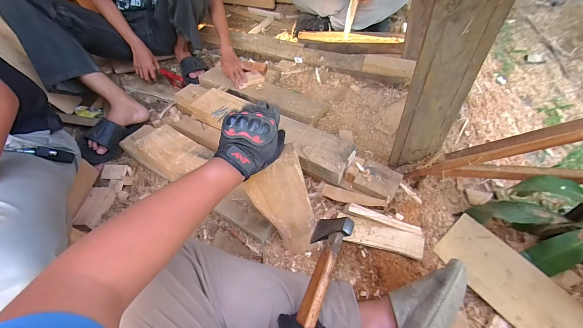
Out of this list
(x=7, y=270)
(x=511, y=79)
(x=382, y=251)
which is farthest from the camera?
(x=511, y=79)

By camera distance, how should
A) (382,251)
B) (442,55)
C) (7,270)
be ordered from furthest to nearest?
(382,251) → (442,55) → (7,270)

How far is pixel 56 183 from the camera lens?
0.536 m

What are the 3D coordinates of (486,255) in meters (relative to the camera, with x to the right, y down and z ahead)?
(0.520, 0.243, 0.696)

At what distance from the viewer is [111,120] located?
0.869 m

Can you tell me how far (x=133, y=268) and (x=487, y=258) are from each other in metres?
0.810

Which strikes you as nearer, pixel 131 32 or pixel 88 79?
pixel 88 79

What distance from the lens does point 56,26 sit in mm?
843

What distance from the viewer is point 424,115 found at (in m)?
0.602

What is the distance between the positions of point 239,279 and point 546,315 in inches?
28.13

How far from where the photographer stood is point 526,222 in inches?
29.29

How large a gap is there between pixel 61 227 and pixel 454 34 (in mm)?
768

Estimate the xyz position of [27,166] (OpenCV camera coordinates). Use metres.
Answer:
(-0.525, 0.004, 0.520)

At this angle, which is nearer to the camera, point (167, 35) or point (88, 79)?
point (88, 79)

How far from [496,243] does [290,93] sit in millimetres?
822

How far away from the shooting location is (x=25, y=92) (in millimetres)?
594

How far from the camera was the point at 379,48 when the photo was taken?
134.1 cm

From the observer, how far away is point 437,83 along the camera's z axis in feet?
1.752

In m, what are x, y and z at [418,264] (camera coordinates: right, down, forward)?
(0.311, 0.245, 0.639)

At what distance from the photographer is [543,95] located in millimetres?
1924

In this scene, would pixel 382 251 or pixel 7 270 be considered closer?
pixel 7 270

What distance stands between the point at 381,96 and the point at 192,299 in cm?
106.4

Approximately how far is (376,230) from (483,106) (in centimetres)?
109.4
